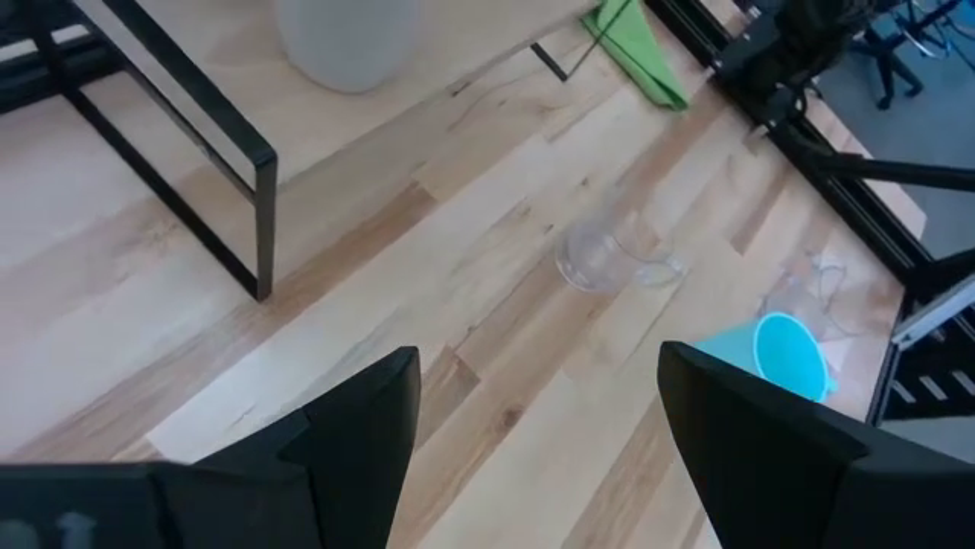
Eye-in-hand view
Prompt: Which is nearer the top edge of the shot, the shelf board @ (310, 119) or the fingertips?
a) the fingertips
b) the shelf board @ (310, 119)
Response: b)

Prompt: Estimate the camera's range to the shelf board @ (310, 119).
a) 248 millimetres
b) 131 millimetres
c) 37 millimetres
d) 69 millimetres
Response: a)

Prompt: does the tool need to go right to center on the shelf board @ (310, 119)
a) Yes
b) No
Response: b)

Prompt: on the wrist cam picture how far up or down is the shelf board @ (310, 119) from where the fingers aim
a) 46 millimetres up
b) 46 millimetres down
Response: a)

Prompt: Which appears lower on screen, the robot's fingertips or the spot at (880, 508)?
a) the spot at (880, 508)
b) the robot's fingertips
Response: a)

